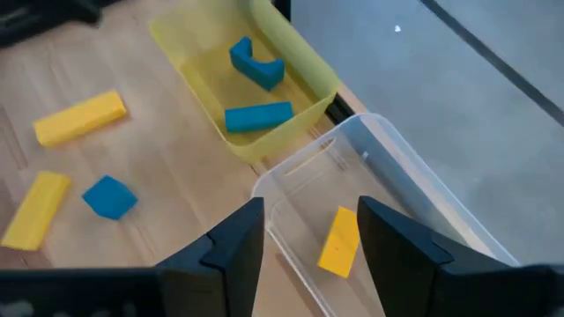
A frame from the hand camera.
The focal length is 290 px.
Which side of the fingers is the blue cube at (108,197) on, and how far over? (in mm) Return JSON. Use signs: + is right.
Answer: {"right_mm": -183}
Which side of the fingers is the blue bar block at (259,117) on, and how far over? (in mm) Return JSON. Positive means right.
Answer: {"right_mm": -43}
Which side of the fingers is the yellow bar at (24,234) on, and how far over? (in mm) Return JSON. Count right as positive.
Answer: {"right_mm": -262}
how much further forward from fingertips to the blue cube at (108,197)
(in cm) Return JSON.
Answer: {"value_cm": 14.6}
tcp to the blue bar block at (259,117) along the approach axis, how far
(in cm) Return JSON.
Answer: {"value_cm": 22.4}
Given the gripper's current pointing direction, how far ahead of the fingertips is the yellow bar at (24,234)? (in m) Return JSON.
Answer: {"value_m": 0.131}
